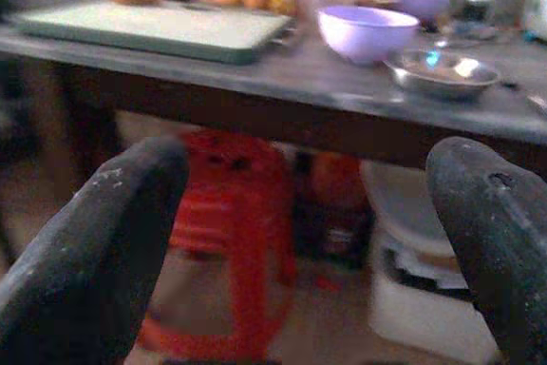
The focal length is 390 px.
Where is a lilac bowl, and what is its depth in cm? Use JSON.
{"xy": [363, 34], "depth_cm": 49.8}
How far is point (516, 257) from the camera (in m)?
0.067
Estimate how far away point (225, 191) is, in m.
0.677
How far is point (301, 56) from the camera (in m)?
0.559
